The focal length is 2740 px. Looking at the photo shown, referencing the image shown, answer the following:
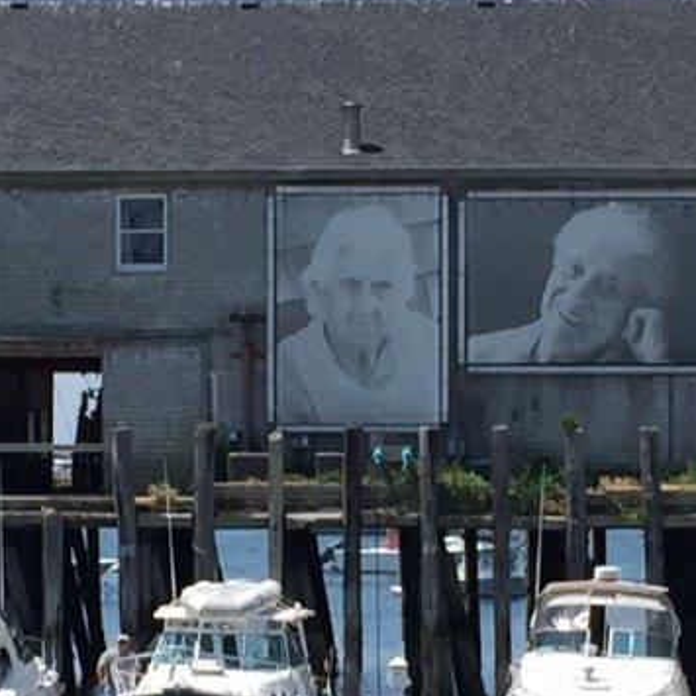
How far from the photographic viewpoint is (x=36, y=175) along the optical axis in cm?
4661

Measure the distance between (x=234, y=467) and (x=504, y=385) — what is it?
16.5 ft

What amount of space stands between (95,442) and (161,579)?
918 centimetres

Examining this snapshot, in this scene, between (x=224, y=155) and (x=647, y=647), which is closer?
(x=647, y=647)

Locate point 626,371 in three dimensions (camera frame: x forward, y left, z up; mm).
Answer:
(46146, -4695, -397)

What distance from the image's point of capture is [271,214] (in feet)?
153

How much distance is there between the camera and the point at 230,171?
46435mm

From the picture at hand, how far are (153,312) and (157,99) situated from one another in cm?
435

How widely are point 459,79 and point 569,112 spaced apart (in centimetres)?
245

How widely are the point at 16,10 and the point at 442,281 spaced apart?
425 inches

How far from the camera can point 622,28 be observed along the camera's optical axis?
50.8 metres

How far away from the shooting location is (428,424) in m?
46.3

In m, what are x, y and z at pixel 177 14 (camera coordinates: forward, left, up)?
(51.39, 3.19, 6.24)

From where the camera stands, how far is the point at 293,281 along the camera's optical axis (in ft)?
152

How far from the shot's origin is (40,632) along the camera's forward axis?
45996 millimetres

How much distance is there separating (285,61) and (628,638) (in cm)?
1569

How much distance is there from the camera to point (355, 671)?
40.6 meters

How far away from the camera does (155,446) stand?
46.3m

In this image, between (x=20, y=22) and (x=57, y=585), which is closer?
(x=57, y=585)

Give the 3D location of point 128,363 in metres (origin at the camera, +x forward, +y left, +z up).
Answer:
(46.65, 3.75, -0.27)
